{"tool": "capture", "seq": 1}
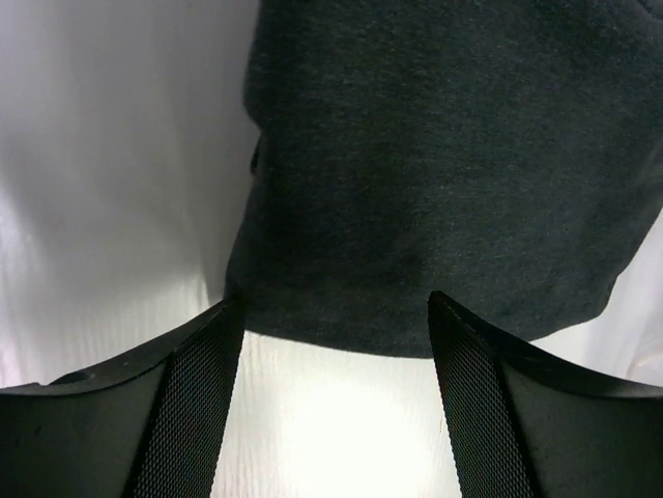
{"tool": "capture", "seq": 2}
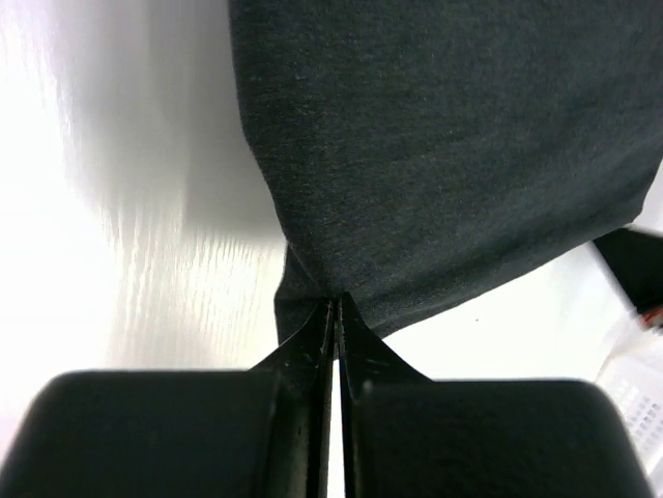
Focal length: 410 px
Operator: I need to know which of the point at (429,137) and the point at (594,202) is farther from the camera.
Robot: The point at (594,202).
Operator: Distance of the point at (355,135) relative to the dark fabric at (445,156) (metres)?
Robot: 0.058 metres.
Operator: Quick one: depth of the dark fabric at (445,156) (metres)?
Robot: 0.211 metres.
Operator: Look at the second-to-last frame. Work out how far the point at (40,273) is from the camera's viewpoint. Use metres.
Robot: 0.126 metres.
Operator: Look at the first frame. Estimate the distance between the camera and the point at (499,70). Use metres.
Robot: 0.172 metres.
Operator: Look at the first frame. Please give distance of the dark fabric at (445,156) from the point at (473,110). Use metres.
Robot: 0.024 metres.
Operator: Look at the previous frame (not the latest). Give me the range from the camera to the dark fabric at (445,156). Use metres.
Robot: 0.171 metres.
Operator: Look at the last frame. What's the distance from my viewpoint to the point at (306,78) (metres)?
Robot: 0.160 metres.
